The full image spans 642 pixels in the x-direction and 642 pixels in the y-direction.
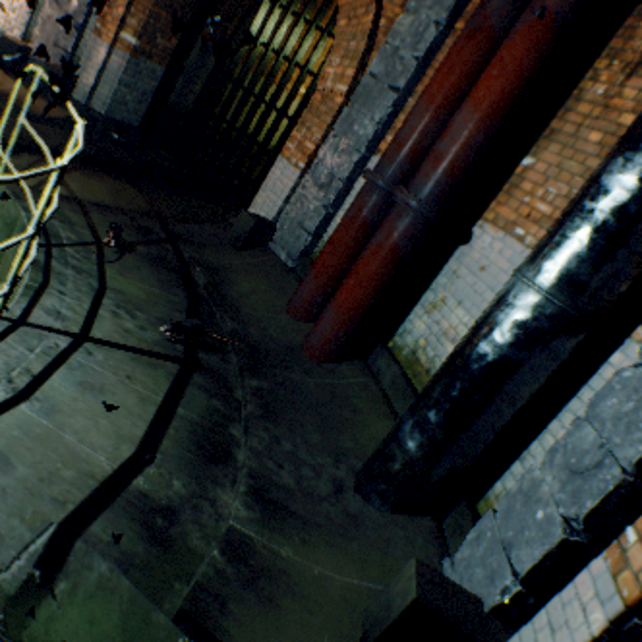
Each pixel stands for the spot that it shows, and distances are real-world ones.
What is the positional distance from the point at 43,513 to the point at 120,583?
53cm

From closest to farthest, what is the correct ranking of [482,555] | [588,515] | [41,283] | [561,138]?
[588,515] < [482,555] < [41,283] < [561,138]

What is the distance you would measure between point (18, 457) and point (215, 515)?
123 cm

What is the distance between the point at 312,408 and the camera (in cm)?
546

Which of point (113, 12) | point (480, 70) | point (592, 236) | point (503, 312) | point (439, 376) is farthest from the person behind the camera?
point (113, 12)

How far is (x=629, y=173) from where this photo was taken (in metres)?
3.72

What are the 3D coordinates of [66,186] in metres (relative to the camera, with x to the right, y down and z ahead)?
(-3.38, -1.77, 7.86)

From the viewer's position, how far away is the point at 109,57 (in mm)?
9679

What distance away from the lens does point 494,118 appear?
218 inches

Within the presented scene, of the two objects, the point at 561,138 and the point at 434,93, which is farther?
the point at 434,93

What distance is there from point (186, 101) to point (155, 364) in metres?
8.98

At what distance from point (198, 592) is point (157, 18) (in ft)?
30.4

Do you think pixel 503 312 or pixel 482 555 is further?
pixel 503 312

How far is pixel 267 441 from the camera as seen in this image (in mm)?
4634

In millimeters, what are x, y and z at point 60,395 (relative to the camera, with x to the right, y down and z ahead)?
(-1702, 488, 3834)

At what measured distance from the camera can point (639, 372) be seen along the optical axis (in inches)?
131

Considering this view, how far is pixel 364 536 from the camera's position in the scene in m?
4.06

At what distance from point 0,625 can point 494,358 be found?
307cm

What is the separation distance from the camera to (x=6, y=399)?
11.5 ft

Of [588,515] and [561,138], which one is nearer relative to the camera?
[588,515]

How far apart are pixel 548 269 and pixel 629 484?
1.41 meters

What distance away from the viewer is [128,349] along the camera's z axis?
4836 millimetres

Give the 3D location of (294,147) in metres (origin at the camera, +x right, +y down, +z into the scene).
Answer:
(-0.40, -2.30, 8.35)
